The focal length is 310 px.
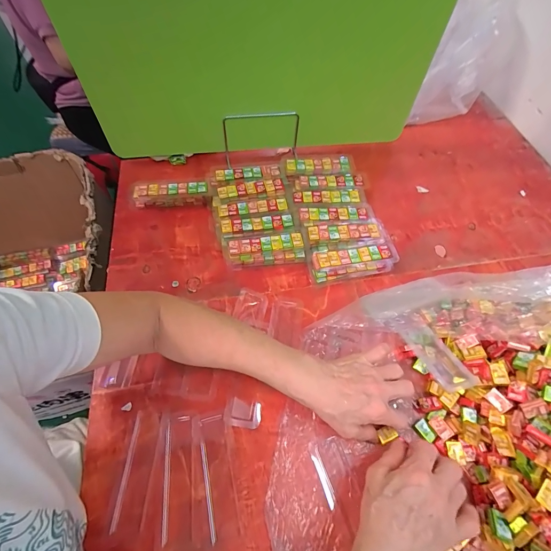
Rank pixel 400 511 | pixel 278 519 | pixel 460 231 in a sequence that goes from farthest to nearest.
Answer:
pixel 460 231 → pixel 278 519 → pixel 400 511

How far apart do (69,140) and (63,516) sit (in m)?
1.225

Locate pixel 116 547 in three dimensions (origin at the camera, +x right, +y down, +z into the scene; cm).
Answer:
(-16.7, 28.6, 32.3)

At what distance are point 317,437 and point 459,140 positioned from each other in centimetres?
71.9

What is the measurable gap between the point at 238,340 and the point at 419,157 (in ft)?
1.981

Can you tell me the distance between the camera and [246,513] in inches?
13.52

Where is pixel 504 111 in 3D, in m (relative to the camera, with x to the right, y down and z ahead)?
(0.586, -0.418, 0.784)

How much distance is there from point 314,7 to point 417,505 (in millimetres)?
583

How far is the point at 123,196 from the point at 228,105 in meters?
0.254

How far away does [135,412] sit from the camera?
15.42 inches

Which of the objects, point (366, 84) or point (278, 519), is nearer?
point (278, 519)

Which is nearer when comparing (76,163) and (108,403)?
(108,403)

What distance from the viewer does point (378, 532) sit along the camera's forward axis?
28.0cm

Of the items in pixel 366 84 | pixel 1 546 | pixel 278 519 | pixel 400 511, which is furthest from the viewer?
pixel 366 84

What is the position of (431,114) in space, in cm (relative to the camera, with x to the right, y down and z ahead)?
(38.0, -39.4, 75.1)

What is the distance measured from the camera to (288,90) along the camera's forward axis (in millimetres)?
570

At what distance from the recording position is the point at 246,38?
0.361 meters

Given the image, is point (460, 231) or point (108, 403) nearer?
point (108, 403)

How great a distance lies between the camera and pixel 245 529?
336mm

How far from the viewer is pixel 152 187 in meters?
0.553

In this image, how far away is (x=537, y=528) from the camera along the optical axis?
1.009 feet

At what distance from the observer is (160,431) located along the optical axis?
14.92 inches

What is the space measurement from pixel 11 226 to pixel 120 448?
726mm
